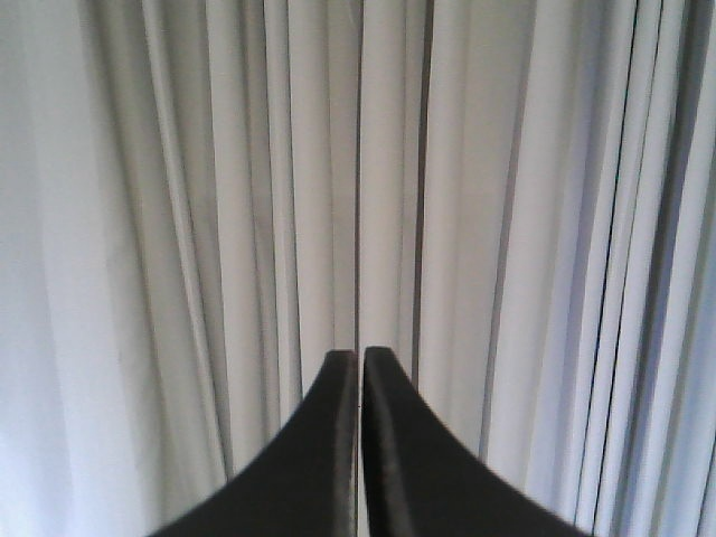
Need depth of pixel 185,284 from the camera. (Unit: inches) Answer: Pixel 185,284 sits about 37.6 in away.
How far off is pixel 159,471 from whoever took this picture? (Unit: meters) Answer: The camera is 0.961 m from pixel 159,471.
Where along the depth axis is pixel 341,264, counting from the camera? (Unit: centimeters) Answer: Estimated at 97.1 cm.
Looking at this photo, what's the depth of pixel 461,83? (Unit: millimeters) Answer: Roughly 857 mm.
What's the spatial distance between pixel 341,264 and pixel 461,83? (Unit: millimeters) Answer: 357 mm or so.
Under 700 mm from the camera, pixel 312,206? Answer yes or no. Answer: no
